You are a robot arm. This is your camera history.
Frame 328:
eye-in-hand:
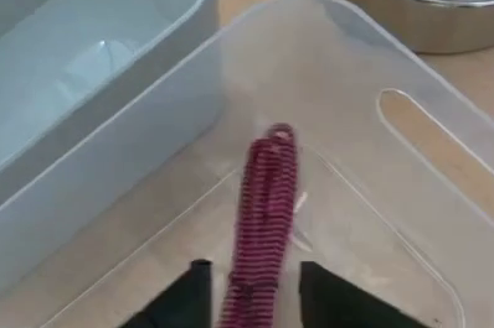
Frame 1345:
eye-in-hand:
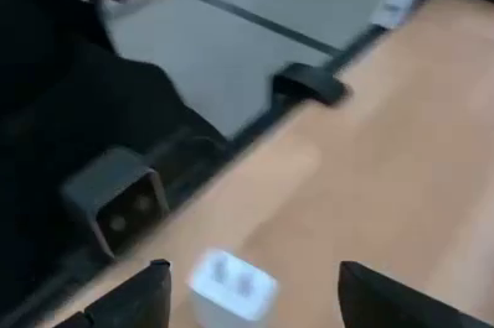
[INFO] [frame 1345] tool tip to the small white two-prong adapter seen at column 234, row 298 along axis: 4.6 cm
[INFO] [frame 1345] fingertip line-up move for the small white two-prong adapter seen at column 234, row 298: 0.3 cm to the left, 3.7 cm down
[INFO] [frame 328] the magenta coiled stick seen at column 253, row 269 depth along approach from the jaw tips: 3.6 cm
